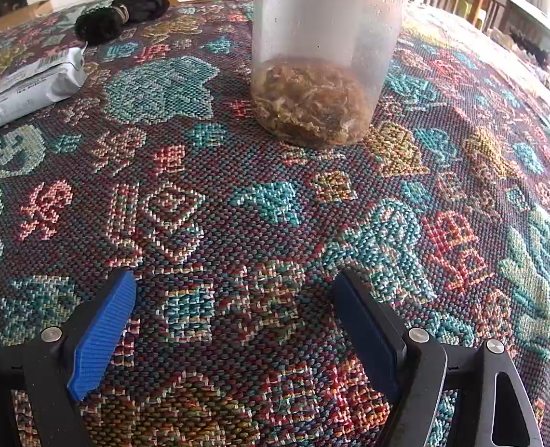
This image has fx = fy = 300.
Which one is farther, camera-wise: the jar at (325, 44) or the spot at pixel (96, 74)? Answer in JSON.
Answer:
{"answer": "spot at pixel (96, 74)"}
Does the spot at pixel (436, 223) lie beyond 6.2 centimetres of the camera? Answer in JSON.
Answer:
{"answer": true}
What's the camera's distance to the spot at pixel (69, 175), in centimetres? Answer in JSON.
Answer:
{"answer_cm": 14}
Please compare the spot at pixel (336, 182) and the spot at pixel (403, 78) and say which is nearer to the camera. Answer in JSON.
Answer:
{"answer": "spot at pixel (336, 182)"}
Straight-line distance, the jar at (325, 44) to the spot at pixel (122, 95), in centimetres? Answer in JSON.
Answer:
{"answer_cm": 15}
